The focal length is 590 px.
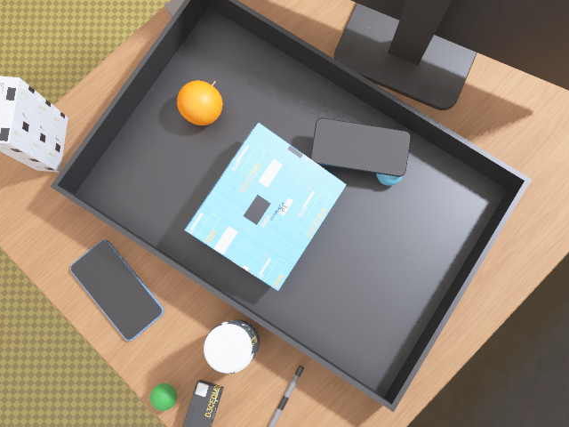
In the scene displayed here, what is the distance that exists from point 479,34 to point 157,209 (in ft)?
1.842

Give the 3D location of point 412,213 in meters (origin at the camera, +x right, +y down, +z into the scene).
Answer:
(0.206, 0.001, 0.943)

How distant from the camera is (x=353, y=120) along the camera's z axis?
3.177 ft

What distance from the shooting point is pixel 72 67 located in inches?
72.28

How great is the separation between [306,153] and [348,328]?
0.948ft

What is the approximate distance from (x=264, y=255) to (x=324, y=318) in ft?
0.484

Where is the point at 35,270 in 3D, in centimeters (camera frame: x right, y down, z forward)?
(-39.5, 9.1, 94.3)

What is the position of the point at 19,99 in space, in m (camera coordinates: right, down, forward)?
(-0.362, -0.156, 0.812)

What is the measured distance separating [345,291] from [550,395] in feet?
1.066

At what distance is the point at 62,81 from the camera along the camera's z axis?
183.0 centimetres

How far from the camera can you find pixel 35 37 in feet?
6.079

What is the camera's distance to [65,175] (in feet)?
2.927

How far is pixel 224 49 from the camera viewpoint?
991 millimetres

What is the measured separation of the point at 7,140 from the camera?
2.609 feet

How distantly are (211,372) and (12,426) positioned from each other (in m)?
1.063

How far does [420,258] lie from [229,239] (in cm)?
30.6

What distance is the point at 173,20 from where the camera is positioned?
0.924m

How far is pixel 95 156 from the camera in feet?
3.101
